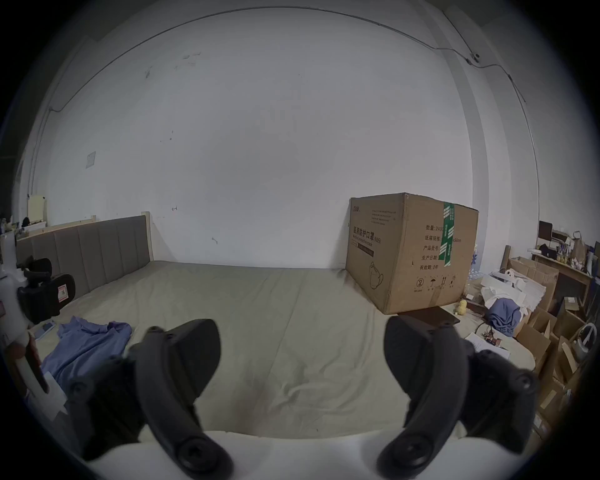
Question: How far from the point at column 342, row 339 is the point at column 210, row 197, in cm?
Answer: 111.8

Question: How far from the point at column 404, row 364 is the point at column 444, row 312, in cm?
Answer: 86.1

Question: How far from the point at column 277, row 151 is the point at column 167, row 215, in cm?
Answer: 92.6

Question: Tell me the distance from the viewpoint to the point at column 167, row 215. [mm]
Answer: 1074

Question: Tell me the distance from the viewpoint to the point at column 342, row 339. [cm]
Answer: 50.4

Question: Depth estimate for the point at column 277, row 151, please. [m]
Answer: 1.066

